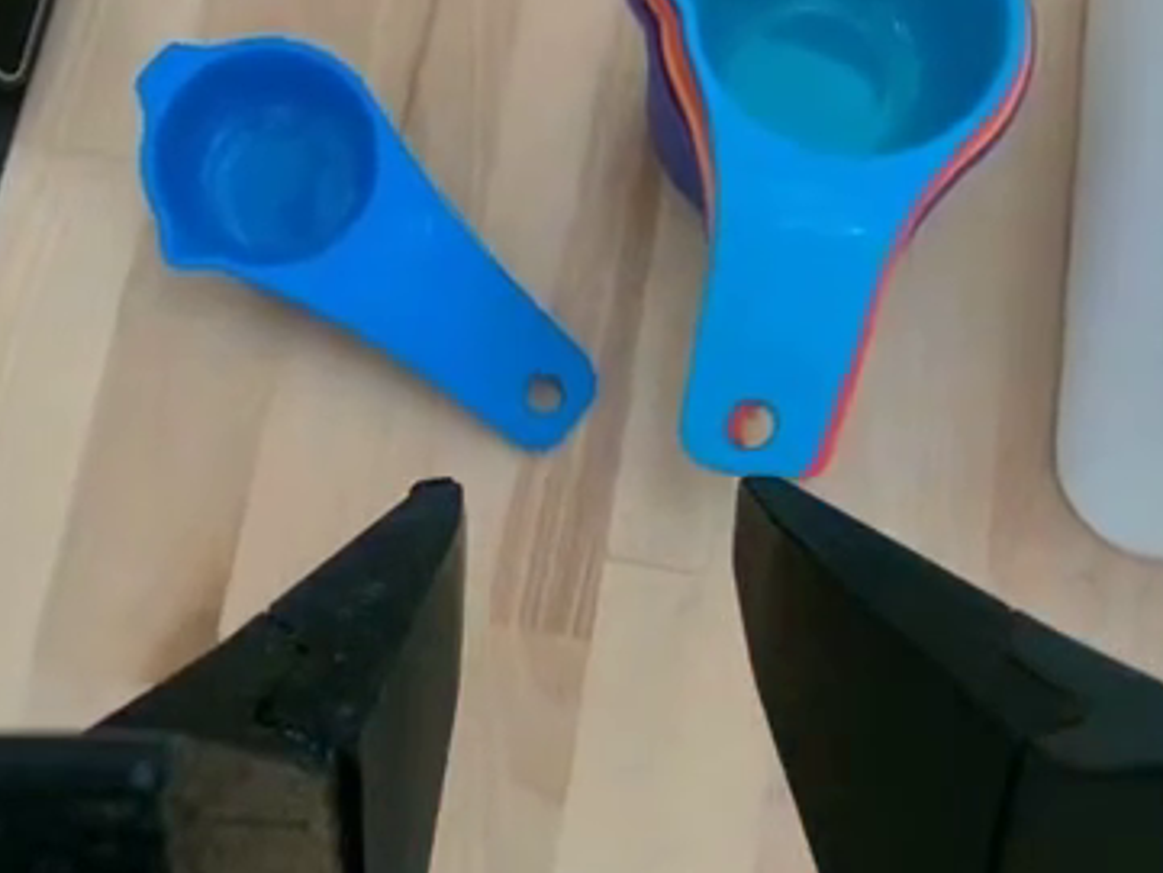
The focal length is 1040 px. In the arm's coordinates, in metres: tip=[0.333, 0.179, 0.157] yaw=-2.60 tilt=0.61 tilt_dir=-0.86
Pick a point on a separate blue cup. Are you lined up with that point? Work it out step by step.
Separate blue cup: pixel (336, 230)
Going straight down, the gripper lands at: (613, 563)
Gap right in the picture ~ -0.068 m
Gap up in the picture ~ 0.083 m
Picture right, in the arm's axes = (cos(yaw), sin(yaw)) = (cos(-2.60), sin(-2.60)) = (-0.857, -0.516)
Picture up, in the arm's axes = (-sin(yaw), cos(yaw)) = (0.516, -0.857)
Move = gap right * picture right + gap up * picture up = -0.068 * (-0.857, -0.516) + 0.083 * (0.516, -0.857) = (0.101, -0.036) m
New position = tip + move = (0.333, 0.179) + (0.101, -0.036) = (0.434, 0.143) m
Length of the move = sqrt(0.101**2 + (-0.036)**2) = 0.107 m
Lined up (within 0.02 m)? 0.107 >= 0.02, so no
